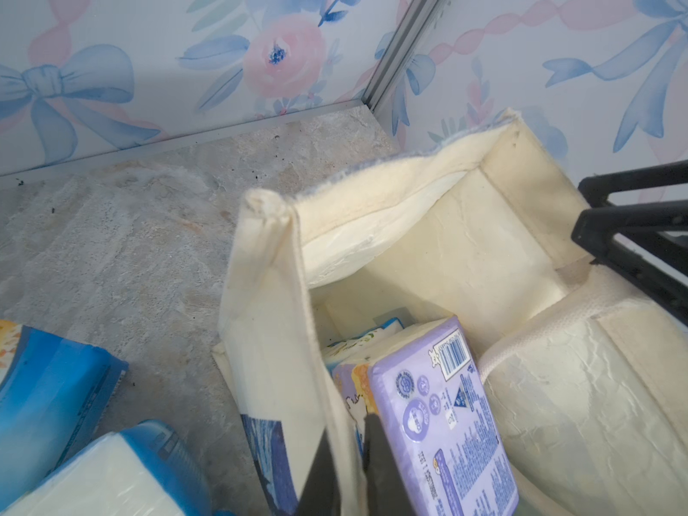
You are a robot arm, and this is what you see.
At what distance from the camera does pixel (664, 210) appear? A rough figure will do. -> 112 mm
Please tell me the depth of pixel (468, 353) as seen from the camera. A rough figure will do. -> 210 mm
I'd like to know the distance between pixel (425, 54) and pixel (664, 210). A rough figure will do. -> 535 mm
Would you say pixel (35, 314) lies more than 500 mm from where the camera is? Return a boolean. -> False
